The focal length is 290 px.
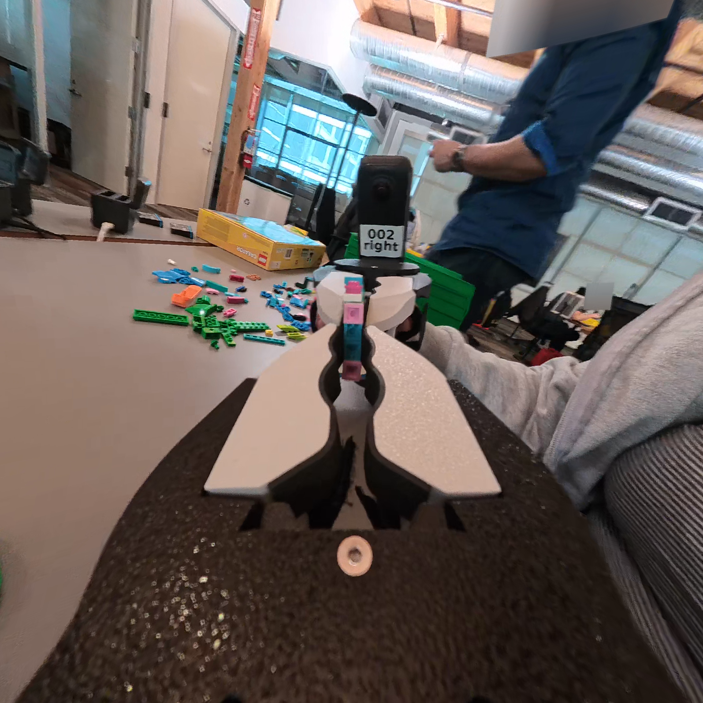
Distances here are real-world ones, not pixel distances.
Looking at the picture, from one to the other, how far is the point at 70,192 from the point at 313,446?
4.455m

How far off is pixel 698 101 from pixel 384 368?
573.9cm

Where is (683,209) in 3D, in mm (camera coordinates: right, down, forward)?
(5078, -2171, 4512)

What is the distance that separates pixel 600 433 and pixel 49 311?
1.558 ft

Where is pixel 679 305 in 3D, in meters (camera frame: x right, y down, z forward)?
(0.269, -0.037, 0.242)

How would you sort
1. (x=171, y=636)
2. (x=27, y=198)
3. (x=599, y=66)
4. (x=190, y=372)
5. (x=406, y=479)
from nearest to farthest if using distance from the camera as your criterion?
(x=171, y=636)
(x=406, y=479)
(x=190, y=372)
(x=27, y=198)
(x=599, y=66)

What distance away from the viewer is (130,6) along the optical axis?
3.006 meters

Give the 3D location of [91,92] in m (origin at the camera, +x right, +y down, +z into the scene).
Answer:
(-2.990, -2.977, 3.394)

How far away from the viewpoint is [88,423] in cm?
17.8

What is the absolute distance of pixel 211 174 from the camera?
4.574 m

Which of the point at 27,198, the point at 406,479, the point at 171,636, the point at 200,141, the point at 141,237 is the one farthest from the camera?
the point at 200,141

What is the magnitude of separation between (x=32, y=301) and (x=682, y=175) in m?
6.037

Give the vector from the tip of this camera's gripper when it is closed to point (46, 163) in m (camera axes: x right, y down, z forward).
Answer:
(-0.402, -0.238, 0.245)

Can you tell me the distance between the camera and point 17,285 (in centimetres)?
26.7

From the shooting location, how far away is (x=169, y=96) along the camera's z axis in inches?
140.51

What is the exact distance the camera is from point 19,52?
8.275 ft

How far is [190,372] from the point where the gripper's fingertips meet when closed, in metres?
0.178

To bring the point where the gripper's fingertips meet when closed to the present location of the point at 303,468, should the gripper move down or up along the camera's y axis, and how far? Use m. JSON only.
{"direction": "down", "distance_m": 0.036}

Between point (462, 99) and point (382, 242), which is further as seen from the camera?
point (462, 99)

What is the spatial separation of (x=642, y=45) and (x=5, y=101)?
14.963 feet

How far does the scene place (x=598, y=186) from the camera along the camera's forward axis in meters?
4.859

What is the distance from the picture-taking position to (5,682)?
9.3 centimetres

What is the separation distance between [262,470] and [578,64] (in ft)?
3.602

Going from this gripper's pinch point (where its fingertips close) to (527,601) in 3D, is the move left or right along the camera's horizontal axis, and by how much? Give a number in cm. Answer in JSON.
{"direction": "right", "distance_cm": 2.6}

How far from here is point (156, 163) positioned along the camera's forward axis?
3756 millimetres

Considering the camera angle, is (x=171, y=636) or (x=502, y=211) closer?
(x=171, y=636)

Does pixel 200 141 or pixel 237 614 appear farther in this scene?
pixel 200 141
